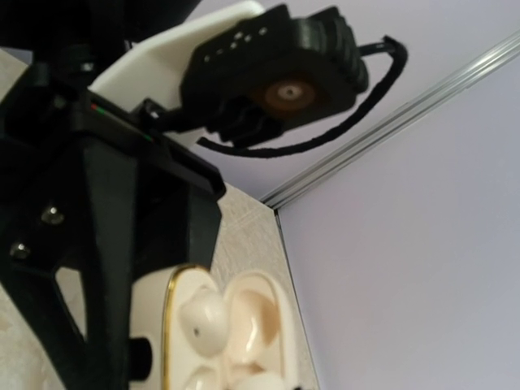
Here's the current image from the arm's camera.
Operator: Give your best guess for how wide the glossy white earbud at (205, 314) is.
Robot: 12 millimetres
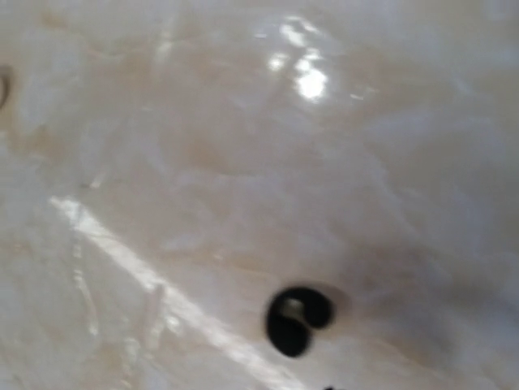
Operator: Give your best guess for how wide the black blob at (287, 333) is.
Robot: 18 millimetres
